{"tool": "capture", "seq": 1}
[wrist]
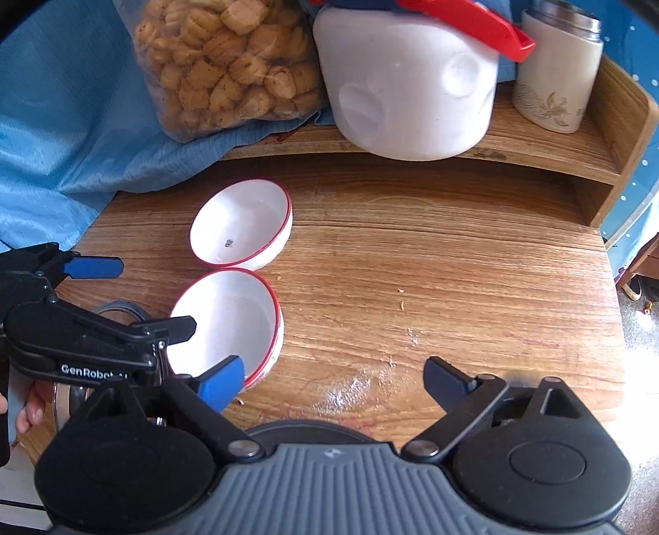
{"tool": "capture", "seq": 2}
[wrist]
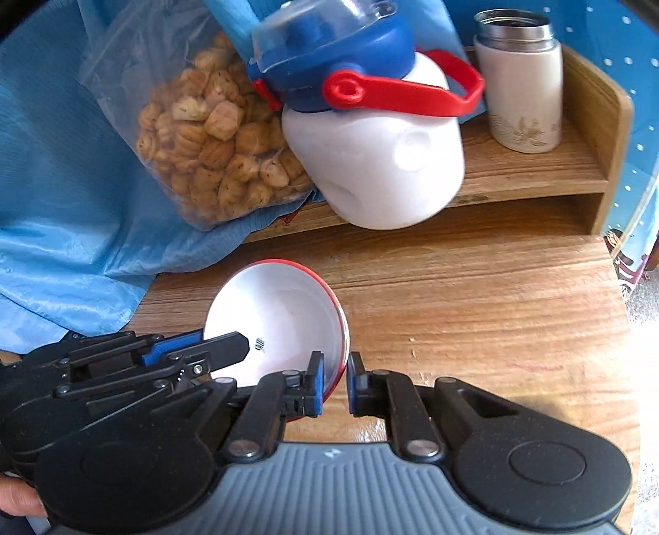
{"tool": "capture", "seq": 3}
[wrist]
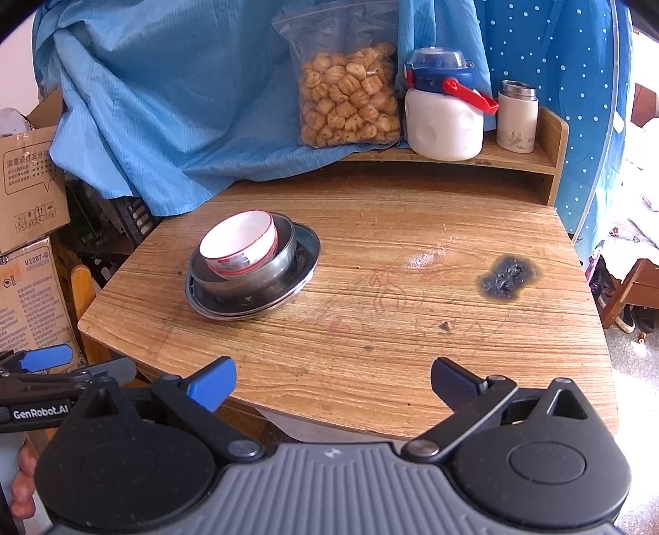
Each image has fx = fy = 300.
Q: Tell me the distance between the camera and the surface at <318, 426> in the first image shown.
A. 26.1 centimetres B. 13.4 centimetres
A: B.
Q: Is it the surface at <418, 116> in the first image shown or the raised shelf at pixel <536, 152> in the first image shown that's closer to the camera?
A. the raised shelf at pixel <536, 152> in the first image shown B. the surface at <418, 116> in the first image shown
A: B.
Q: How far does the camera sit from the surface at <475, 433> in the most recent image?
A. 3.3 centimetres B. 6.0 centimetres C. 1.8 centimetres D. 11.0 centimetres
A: B.
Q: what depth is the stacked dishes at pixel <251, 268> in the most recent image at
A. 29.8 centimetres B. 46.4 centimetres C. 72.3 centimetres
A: A.
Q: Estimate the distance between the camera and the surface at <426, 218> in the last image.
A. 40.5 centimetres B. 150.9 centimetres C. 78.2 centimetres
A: A.
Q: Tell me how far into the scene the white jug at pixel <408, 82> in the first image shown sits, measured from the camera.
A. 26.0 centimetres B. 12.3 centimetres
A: B.
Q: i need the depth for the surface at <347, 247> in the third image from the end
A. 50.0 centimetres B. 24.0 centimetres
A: B.
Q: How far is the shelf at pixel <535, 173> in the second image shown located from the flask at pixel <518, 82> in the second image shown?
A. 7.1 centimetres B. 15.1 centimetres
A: A.
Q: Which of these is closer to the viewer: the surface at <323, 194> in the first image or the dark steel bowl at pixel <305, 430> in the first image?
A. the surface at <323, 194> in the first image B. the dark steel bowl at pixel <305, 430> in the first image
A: B.
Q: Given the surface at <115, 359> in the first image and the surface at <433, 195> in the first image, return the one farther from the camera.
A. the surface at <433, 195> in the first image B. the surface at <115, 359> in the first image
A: A.
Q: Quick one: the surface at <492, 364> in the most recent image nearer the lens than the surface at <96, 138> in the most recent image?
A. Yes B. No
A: A.
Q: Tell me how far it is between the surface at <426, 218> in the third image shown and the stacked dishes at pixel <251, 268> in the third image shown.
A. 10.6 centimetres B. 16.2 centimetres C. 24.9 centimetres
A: C.
